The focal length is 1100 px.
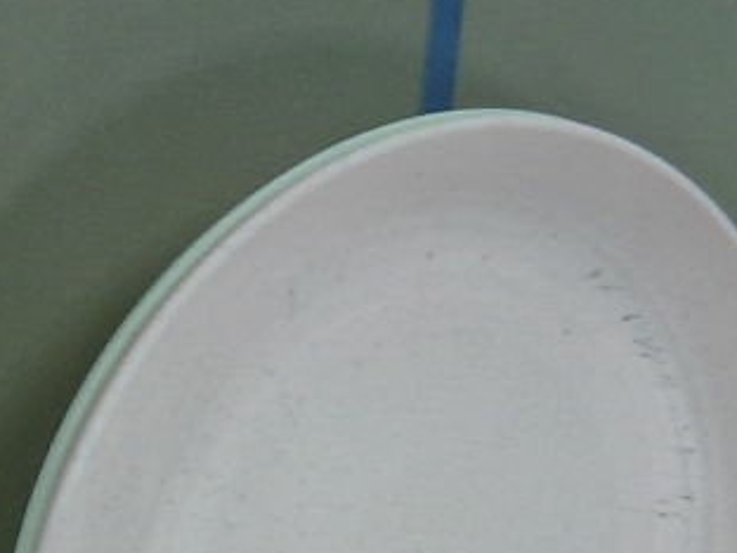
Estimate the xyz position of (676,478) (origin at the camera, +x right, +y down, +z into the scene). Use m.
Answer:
(0.082, 0.054, 0.299)

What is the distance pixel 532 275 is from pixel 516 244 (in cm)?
1.0

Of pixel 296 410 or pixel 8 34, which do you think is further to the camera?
pixel 296 410

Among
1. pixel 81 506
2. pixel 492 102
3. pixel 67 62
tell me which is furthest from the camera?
pixel 492 102

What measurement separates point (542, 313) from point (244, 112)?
0.087 metres

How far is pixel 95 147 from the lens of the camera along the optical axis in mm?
217

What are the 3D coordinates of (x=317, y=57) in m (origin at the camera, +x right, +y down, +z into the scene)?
(-0.011, -0.047, 0.245)

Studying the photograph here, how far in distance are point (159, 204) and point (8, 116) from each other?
3.5cm

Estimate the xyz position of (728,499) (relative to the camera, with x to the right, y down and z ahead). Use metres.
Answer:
(0.098, 0.061, 0.306)

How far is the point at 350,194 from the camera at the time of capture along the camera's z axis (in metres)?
0.220

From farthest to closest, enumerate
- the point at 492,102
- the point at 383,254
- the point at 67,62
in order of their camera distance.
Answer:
the point at 492,102 > the point at 383,254 > the point at 67,62

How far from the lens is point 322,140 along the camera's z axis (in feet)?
0.811

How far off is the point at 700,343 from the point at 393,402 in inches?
3.64

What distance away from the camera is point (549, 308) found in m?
0.268

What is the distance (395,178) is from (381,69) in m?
0.039

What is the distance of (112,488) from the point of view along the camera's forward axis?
19.7 cm

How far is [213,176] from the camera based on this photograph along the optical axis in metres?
0.233

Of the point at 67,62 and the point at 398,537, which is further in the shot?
the point at 398,537

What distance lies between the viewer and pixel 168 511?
213mm

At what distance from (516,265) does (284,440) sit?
70mm

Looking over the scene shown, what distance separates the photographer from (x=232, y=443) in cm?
22.2

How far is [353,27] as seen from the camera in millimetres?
249

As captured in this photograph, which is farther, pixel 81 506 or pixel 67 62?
pixel 67 62
